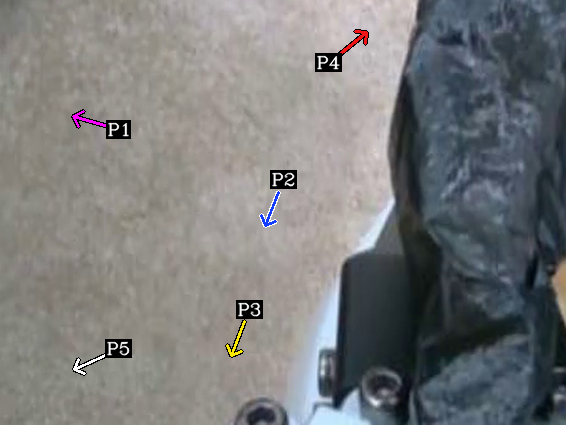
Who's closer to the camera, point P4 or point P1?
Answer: point P1
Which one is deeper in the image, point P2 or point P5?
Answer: point P2
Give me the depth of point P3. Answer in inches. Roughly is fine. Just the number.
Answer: 19
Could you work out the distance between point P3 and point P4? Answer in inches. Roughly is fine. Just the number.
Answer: 13
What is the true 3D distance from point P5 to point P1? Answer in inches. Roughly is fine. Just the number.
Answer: 7
